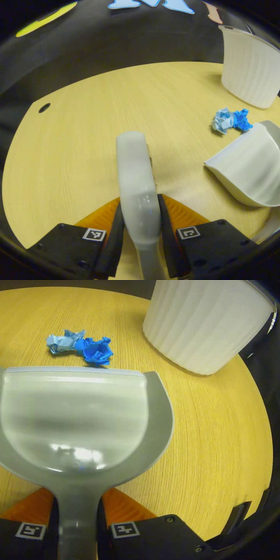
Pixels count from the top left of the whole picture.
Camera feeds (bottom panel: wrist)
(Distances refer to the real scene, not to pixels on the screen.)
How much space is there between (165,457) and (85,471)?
98 millimetres

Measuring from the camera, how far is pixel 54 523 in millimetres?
69

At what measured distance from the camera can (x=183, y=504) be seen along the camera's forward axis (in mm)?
181

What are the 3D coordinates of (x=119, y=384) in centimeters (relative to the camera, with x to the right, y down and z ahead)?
(-2.2, -4.5, 17.9)

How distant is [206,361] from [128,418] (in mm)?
183

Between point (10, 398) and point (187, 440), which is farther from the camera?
point (187, 440)

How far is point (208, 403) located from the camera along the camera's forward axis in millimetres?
267

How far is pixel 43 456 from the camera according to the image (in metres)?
0.128

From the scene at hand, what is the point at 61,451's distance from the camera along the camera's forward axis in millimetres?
138

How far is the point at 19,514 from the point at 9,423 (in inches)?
4.24

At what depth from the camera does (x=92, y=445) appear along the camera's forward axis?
0.152m

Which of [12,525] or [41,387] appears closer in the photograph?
[12,525]

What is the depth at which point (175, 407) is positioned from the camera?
230 millimetres

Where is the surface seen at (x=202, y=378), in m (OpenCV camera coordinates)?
(0.127, -0.083, 0.289)

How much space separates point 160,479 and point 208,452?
3.69 inches

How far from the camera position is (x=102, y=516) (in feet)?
0.284

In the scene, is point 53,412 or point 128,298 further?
point 128,298
